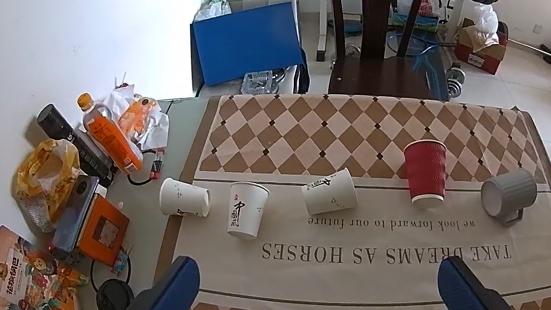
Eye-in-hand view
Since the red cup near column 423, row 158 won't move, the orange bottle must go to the right in the image to meet it.
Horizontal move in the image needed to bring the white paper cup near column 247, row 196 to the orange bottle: left.
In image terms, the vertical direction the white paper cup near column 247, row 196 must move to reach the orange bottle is up.
